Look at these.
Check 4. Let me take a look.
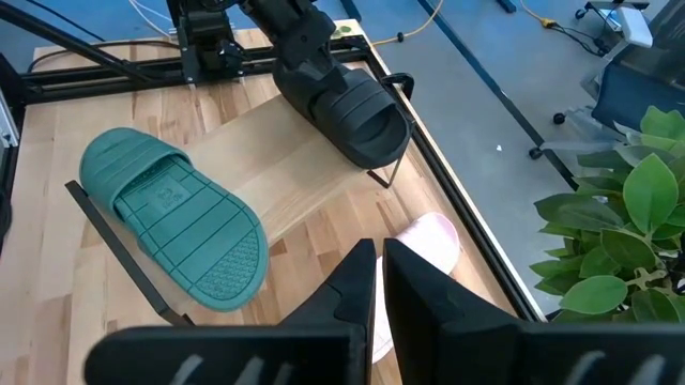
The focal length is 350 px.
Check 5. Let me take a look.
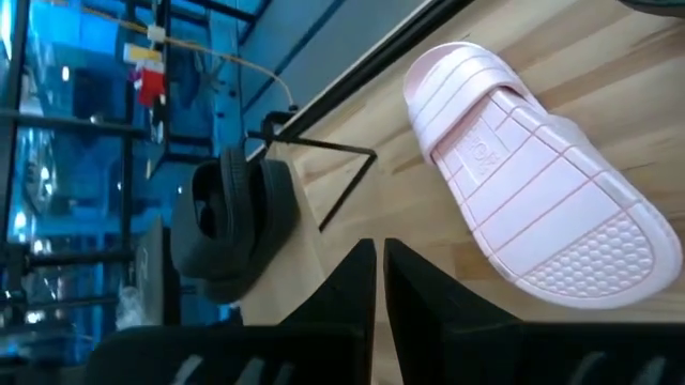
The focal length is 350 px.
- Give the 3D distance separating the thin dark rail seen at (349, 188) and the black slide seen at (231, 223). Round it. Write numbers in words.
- Twenty-five centimetres.
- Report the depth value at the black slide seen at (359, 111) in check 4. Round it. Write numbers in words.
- Forty-four centimetres.
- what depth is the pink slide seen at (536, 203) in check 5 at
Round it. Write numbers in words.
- Twenty-three centimetres.
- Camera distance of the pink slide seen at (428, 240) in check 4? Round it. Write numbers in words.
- Fifty-five centimetres.
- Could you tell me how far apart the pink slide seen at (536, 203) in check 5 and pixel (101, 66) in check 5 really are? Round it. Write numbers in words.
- Four hundred twenty-eight centimetres.
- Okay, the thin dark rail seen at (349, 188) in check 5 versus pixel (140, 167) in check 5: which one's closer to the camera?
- The thin dark rail seen at (349, 188) in check 5.
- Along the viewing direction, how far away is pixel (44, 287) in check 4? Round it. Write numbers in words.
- Forty-nine centimetres.
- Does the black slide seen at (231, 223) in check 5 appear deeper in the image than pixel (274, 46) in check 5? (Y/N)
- N.
